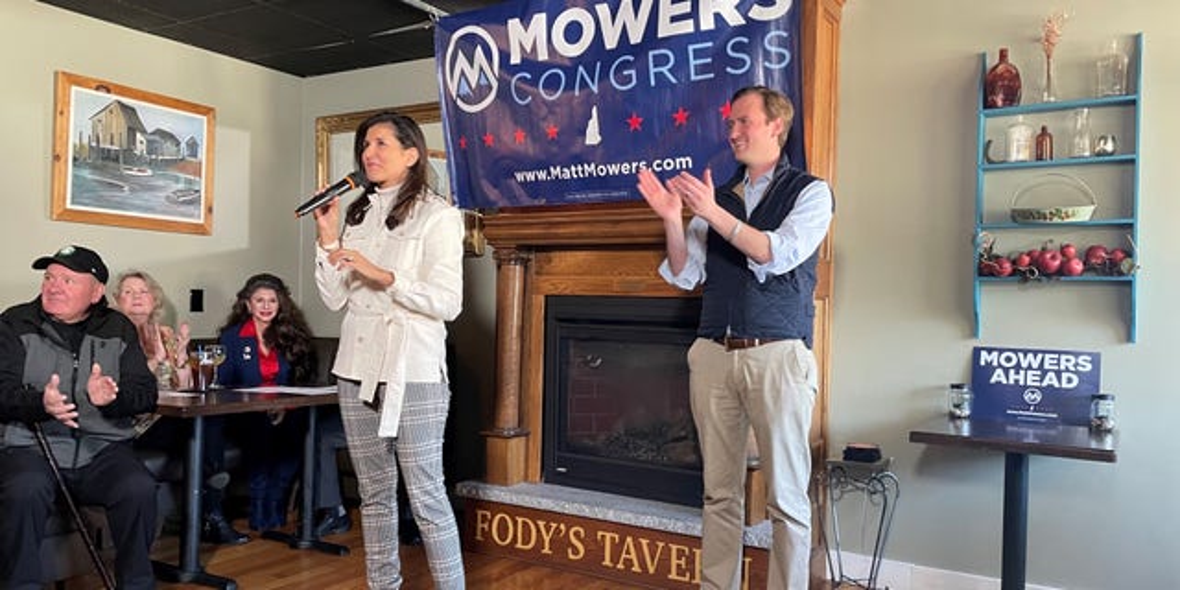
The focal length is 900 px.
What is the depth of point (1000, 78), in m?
2.879
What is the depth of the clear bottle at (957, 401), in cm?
291.2
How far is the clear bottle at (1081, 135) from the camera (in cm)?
278.7
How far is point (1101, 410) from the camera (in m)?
2.676
